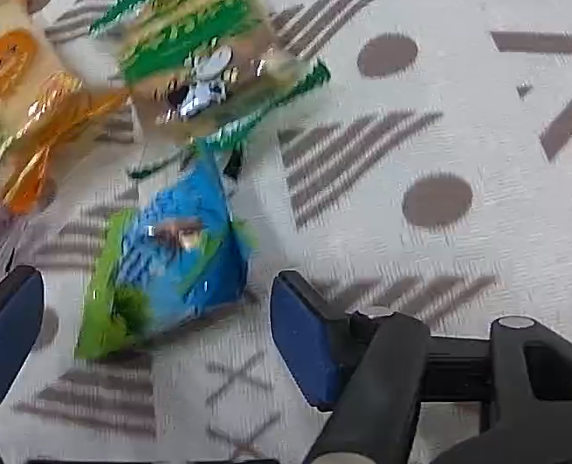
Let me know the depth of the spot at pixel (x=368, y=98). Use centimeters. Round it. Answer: 18 centimeters
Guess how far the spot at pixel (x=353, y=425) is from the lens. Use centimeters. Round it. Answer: 7 centimeters
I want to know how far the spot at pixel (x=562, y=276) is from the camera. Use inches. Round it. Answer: 6 inches
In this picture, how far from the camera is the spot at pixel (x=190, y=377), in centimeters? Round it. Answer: 17 centimeters
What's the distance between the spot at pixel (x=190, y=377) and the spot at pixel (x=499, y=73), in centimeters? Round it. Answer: 12 centimeters
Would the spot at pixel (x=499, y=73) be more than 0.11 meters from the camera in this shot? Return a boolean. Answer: true
